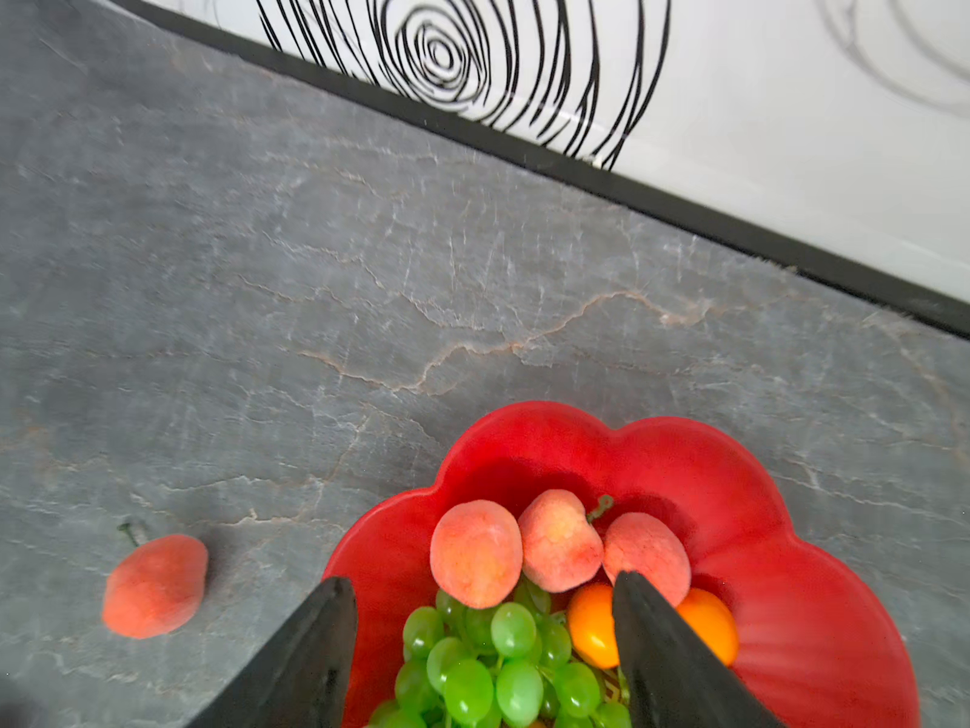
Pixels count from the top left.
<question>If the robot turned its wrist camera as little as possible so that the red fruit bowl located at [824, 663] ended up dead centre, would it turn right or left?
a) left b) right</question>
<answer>b</answer>
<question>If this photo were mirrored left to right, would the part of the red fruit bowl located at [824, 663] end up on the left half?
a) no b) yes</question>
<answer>b</answer>
